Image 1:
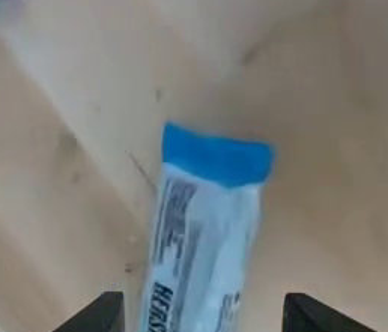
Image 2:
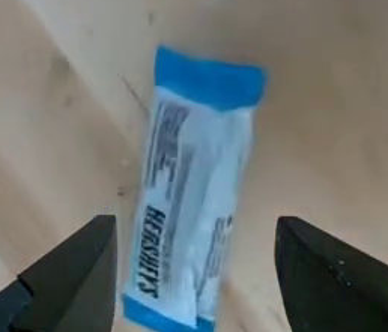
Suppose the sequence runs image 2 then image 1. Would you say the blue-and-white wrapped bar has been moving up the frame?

No.

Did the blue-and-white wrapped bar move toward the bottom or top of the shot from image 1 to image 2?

Top.

